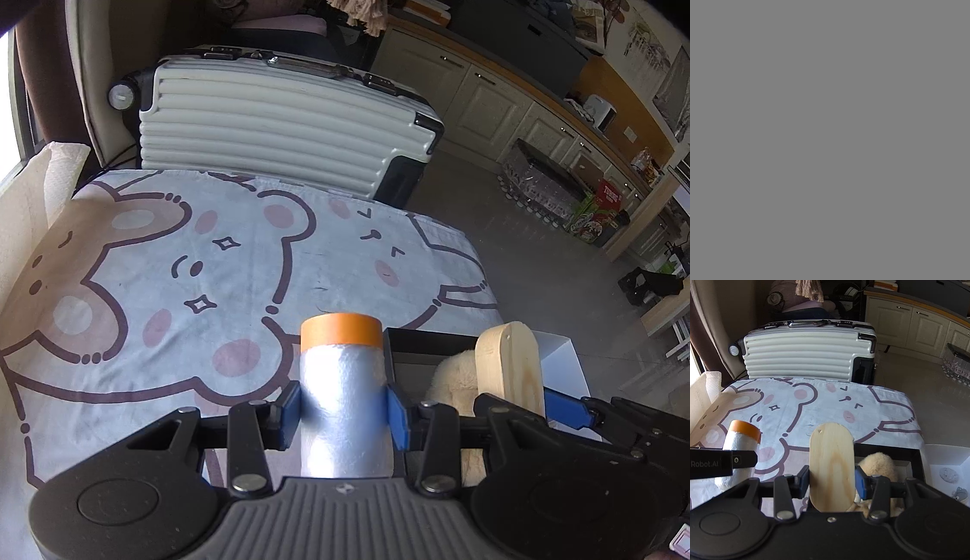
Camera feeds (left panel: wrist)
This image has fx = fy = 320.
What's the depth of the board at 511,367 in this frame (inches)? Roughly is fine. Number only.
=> 7
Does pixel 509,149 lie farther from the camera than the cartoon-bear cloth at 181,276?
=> Yes.
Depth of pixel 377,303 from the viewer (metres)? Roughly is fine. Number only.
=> 0.42
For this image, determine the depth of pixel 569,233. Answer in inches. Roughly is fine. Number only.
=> 54
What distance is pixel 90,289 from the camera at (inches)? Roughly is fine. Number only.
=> 12
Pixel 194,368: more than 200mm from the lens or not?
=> Yes.
